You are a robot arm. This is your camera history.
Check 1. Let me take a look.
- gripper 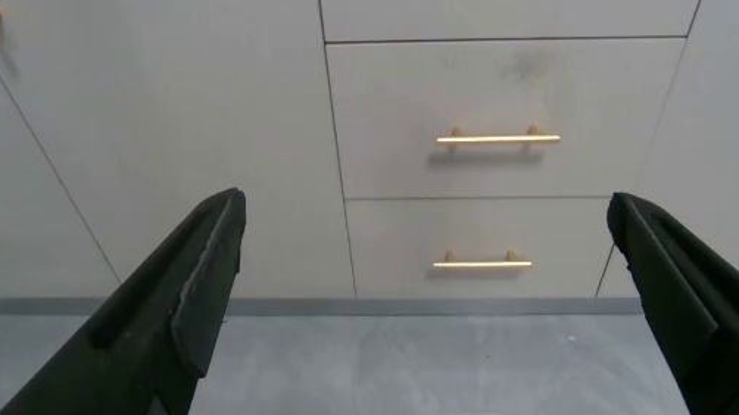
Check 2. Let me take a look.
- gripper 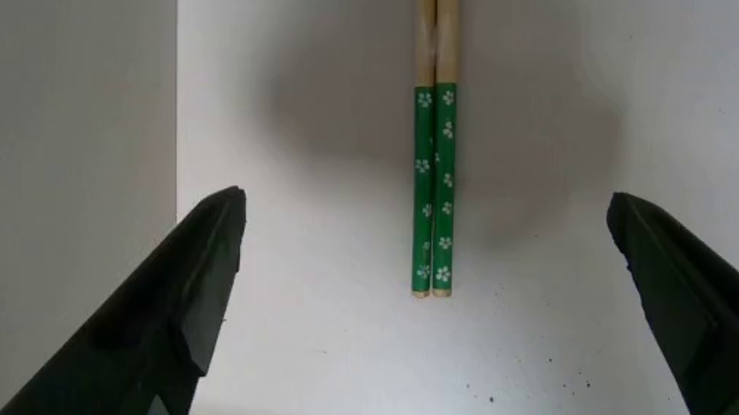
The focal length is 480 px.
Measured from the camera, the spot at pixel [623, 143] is 146 millimeters away.
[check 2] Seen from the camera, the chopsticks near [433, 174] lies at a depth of 164 millimeters.
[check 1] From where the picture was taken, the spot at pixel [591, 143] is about 650 millimeters away.
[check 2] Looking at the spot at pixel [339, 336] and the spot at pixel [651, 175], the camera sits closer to the spot at pixel [651, 175].
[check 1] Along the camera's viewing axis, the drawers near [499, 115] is 628 millimeters out.
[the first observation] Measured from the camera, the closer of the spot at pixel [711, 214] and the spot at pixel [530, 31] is the spot at pixel [530, 31].
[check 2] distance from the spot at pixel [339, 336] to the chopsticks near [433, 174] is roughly 72 millimeters
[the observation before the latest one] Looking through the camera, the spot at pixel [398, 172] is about 694 millimeters away.
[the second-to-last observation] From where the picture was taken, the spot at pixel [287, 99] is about 626 millimeters away.
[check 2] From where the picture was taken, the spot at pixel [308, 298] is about 184 millimeters away.
